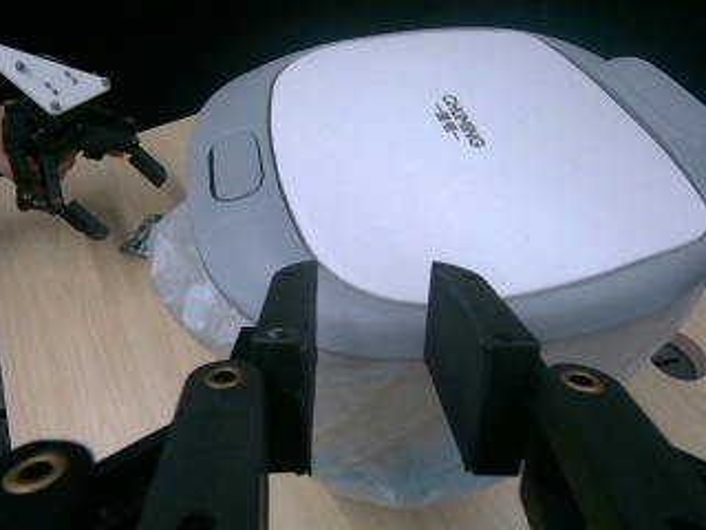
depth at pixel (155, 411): 15 in.
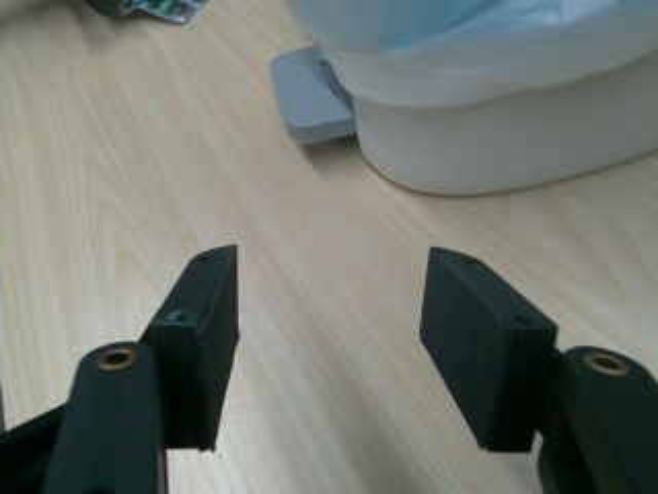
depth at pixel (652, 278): 7 in.
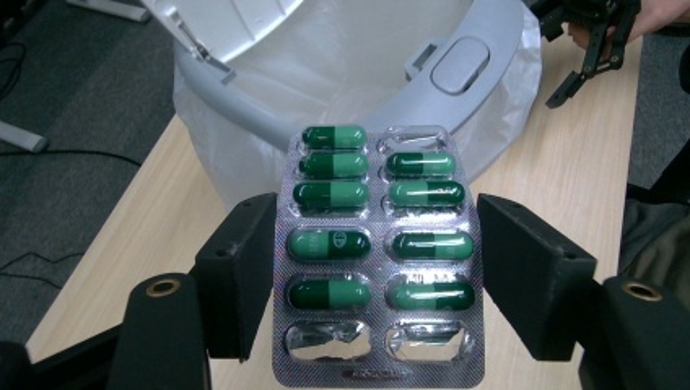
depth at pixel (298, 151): 4 in.
